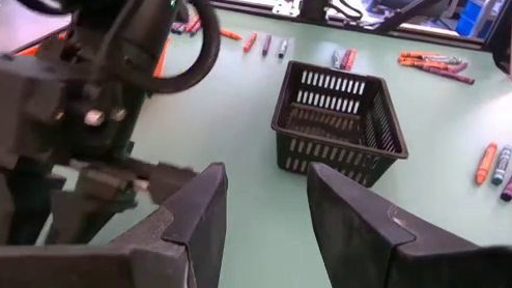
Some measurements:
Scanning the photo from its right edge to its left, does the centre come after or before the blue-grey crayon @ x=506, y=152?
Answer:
After
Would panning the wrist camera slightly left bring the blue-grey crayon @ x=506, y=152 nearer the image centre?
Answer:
No
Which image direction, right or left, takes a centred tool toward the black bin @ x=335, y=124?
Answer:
Right
